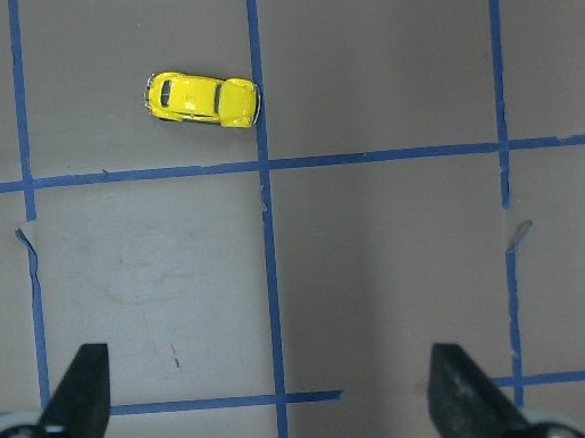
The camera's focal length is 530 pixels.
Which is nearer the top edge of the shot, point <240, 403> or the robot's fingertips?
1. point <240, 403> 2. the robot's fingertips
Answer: 2.
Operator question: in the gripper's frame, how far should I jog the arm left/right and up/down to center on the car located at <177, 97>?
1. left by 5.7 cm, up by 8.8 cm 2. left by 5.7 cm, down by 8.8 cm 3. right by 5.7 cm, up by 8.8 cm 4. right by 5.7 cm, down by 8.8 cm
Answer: 1.
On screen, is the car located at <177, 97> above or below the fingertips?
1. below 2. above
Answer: 2.
